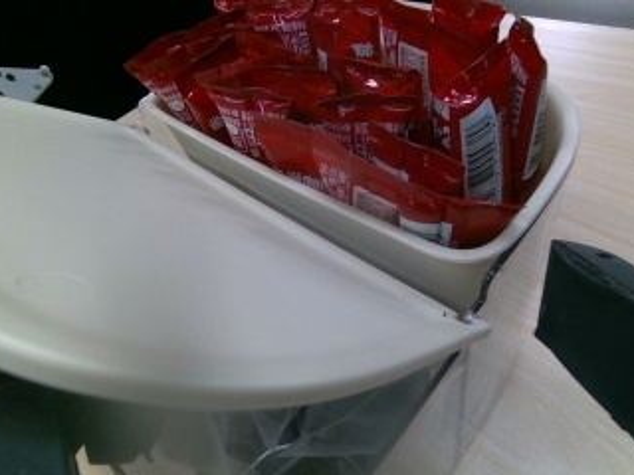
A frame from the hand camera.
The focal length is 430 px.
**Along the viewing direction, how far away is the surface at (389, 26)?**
14.0 cm

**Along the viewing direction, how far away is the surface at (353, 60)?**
12.6 cm

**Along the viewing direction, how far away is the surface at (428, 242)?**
9.6 cm

